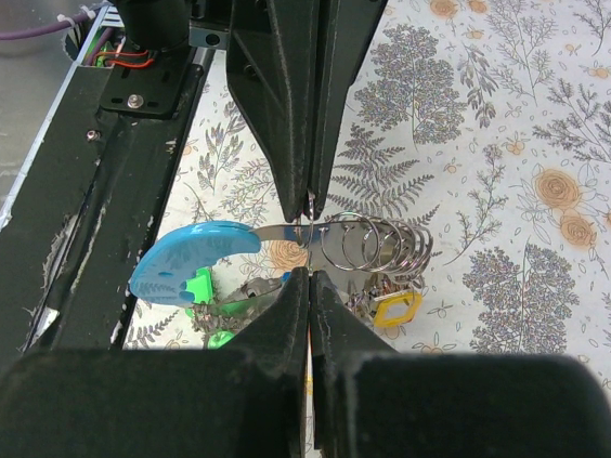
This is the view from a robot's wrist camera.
What's the range from the camera to the spot at x=376, y=68?
A. 16.6 inches
B. 5.9 inches
C. 9.9 inches
Answer:
A
In terms of distance from the camera, by what margin does the spot at x=261, y=112 exceed the spot at x=62, y=449?
A. 2.4 inches
B. 3.7 inches
C. 5.7 inches
D. 8.7 inches
Answer:
C
how far away is the spot at x=431, y=204 from the spot at x=392, y=92
A. 4.9 inches
B. 1.0 inches
C. 1.7 inches
D. 2.8 inches
Answer:
A
Distance between the spot at x=231, y=179 and the spot at x=376, y=68 please
A. 7.3 inches
B. 3.6 inches
C. 5.1 inches
Answer:
A
Estimate the distance between the camera and the spot at x=231, y=179.
A. 14.6 inches
B. 63.5 inches
C. 30.4 inches
Answer:
A
